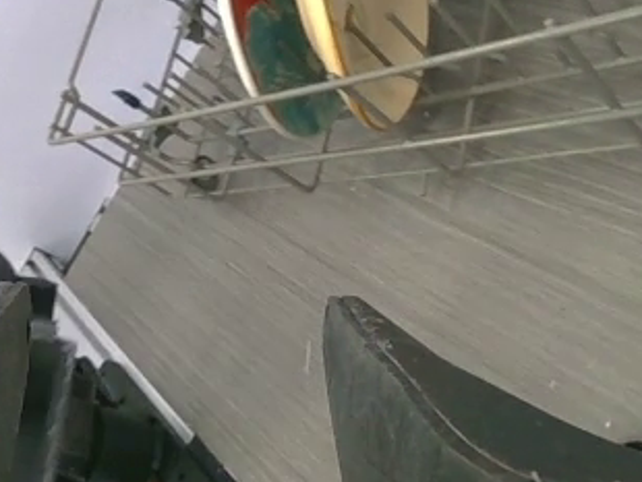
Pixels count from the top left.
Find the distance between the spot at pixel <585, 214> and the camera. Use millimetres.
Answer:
It's about 481 mm away.
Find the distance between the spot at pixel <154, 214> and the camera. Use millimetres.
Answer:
It's about 725 mm away.
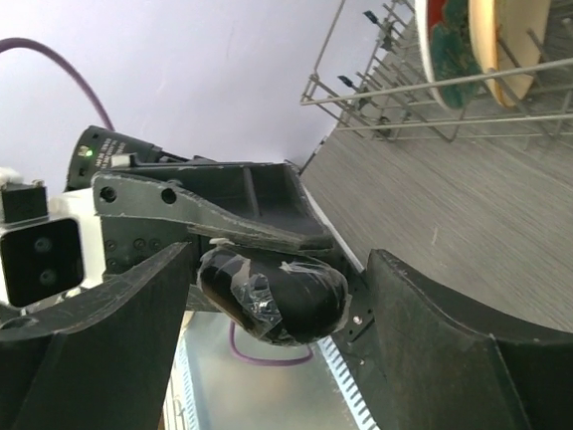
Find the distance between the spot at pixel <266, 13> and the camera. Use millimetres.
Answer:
It's about 633 mm away.
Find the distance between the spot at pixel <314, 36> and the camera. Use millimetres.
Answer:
It's about 679 mm away.
